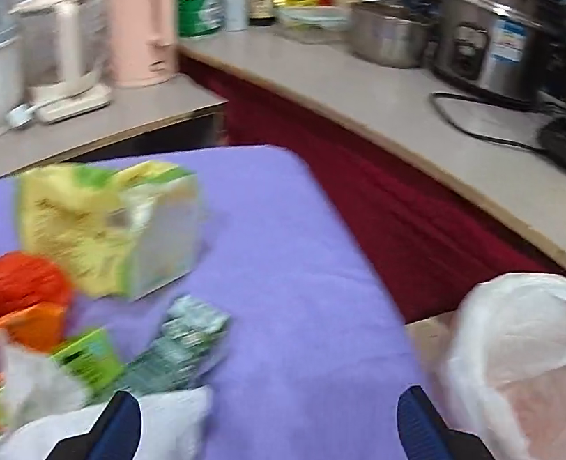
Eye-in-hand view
**Question:** Depth to point x=36, y=178, please. Round it.
**Answer:** about 31cm

**Question:** What's the depth of point x=118, y=125 in this frame? Round it.
**Answer:** about 66cm

**Question:** how far away is point x=448, y=226 from point x=36, y=178
Round it.
**Answer:** about 51cm

**Question:** Depth estimate for point x=232, y=194, please. Round it.
**Answer:** about 48cm

**Question:** Please estimate how far point x=0, y=56 lies from point x=406, y=195. Round it.
**Answer:** about 69cm

**Question:** Which is at a greater distance from the camera, point x=111, y=67 or point x=406, y=195?
**Answer:** point x=111, y=67

